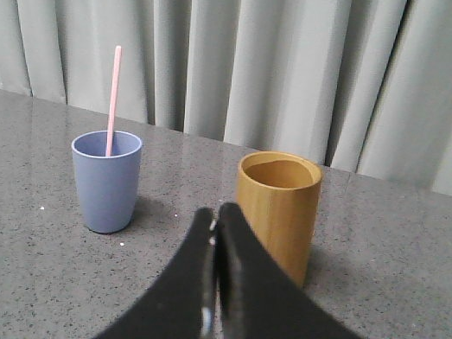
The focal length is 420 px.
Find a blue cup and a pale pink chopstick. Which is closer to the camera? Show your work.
Blue cup: pixel (107, 181), depth ≈ 46.5 cm
Pale pink chopstick: pixel (118, 48), depth ≈ 52.4 cm
Comparison: 46.5 < 52.4
Closer to the camera: blue cup
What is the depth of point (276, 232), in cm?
38.4
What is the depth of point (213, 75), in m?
0.80
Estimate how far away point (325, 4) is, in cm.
65.5
